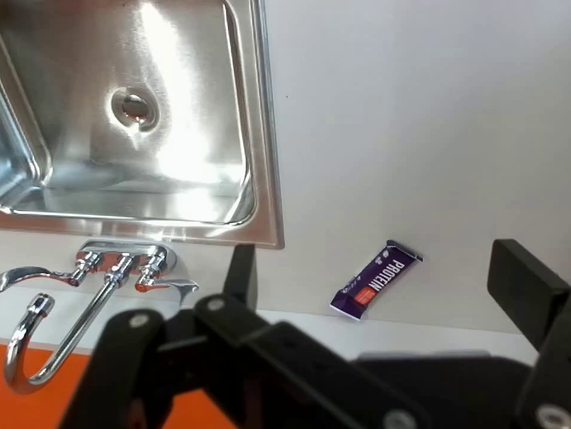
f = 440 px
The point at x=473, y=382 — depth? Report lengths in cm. About 8.9cm from the camera.
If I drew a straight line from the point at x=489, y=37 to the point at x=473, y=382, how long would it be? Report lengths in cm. Best guess: 40.0cm.
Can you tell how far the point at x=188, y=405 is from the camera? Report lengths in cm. Estimated at 57.4cm.
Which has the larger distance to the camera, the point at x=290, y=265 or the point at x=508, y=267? Probably the point at x=290, y=265.
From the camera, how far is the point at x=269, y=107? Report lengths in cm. 48.3cm.
